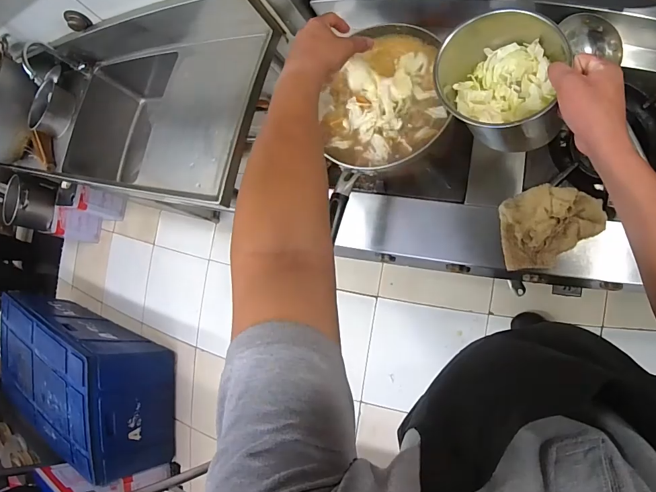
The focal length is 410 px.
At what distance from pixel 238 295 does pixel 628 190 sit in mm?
338

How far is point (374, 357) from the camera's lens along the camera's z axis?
1.45 metres

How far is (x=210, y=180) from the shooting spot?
0.81 metres

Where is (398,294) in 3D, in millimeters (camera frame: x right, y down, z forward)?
(248, 176, 1466)

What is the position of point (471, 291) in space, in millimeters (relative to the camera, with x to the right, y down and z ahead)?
(485, 164, 1355)

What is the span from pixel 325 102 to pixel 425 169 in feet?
0.75

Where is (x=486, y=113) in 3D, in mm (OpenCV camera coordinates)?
(181, -154, 438)

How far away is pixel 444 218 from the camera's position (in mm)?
777

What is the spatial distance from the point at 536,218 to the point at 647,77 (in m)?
0.36

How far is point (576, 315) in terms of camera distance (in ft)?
3.94

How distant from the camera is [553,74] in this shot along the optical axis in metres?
0.34

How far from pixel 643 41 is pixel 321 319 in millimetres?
785

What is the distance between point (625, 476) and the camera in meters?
0.17

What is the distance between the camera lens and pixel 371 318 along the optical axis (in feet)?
4.84

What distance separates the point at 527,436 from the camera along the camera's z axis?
247mm

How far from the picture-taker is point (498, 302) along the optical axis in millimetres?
1328
